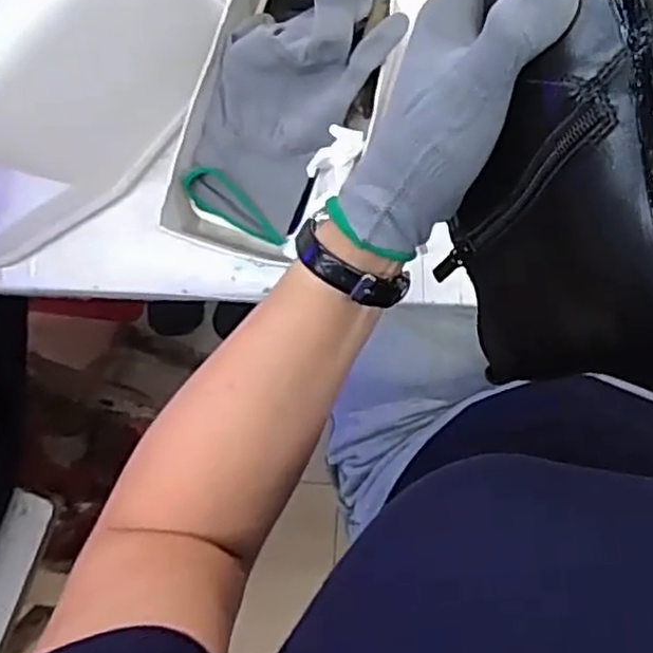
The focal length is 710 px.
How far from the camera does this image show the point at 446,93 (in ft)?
0.823

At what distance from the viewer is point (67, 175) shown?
1.559ft

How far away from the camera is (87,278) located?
1.763ft

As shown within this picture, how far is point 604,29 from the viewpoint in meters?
0.216

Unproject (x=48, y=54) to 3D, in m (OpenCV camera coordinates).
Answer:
(-0.138, -0.142, 0.379)

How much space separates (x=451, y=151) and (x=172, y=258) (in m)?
0.297

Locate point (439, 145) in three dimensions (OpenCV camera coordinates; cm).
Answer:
(4.2, -6.9, 25.7)

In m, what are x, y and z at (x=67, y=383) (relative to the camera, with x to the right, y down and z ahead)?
(-0.323, 0.059, 1.051)

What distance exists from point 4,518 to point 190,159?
1.458ft

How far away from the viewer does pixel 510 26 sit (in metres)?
0.221

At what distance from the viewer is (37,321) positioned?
1.340 m

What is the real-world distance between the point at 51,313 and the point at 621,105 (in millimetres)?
1279

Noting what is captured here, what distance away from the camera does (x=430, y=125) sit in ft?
0.845

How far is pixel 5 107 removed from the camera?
0.389 meters

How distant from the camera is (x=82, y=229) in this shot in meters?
0.540
